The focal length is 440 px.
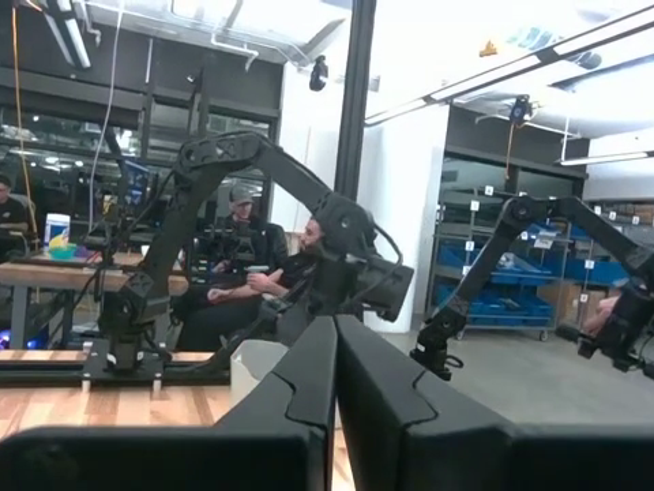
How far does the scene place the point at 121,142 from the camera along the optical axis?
13.535ft

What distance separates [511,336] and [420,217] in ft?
6.527

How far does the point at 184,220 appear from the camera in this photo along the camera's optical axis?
687mm

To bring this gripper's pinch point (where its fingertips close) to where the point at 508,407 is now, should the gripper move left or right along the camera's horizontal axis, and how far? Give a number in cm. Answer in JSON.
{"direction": "right", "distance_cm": 119.2}

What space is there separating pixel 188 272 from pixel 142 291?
1.654 meters

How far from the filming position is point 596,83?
4161 mm

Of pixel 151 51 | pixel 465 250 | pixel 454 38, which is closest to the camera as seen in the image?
pixel 454 38

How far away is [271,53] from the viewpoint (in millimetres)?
4585

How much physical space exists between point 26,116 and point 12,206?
0.911 meters

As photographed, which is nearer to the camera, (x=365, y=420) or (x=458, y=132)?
(x=365, y=420)

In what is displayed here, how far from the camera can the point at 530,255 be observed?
199.83 inches

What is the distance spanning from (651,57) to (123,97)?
14.775ft

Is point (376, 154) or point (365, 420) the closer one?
point (365, 420)

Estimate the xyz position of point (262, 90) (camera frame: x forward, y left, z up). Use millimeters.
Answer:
(4724, 703, 1665)

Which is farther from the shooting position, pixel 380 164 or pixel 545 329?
pixel 545 329

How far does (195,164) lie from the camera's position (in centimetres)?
65.5

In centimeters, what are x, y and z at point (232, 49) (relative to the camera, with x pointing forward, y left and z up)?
(447.3, 97.6, 200.6)

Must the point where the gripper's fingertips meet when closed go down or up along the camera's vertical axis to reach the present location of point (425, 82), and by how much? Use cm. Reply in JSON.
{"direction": "up", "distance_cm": 142.6}

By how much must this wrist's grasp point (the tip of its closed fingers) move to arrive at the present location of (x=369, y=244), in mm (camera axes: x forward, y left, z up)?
(504, -55, 21)

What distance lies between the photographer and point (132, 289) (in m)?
0.688

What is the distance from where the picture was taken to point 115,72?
13.436 feet

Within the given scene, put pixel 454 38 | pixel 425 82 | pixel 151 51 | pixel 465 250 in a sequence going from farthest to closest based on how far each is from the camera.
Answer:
pixel 465 250, pixel 151 51, pixel 425 82, pixel 454 38

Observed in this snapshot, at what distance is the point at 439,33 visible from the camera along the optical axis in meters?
3.616

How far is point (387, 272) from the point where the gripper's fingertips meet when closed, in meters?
0.498

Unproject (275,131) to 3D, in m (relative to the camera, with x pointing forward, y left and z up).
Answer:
(4.742, 0.557, 1.226)

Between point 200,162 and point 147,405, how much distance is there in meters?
0.376

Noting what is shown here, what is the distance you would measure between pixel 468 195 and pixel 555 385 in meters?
2.199
